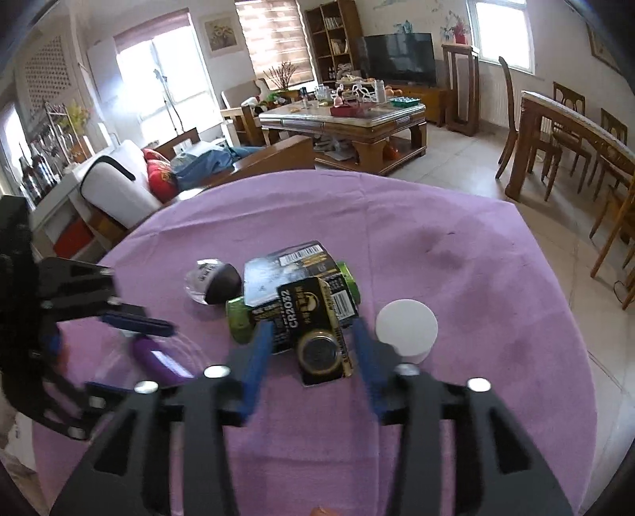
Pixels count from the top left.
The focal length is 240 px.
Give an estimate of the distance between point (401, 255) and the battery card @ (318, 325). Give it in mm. 115 millimeters
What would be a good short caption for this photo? Robot grippers reach toward a few small items on a round table in a bright living room.
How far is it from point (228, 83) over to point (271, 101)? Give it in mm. 799 millimeters
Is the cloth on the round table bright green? No, the cloth on the round table is purple.
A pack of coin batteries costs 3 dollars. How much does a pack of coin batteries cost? 3 dollars
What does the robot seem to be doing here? It seems to be reaching out to pick up or sort the small items on the table.
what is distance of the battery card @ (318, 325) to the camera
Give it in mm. 125 millimeters
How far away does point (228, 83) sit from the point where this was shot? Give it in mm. 2716 millimeters
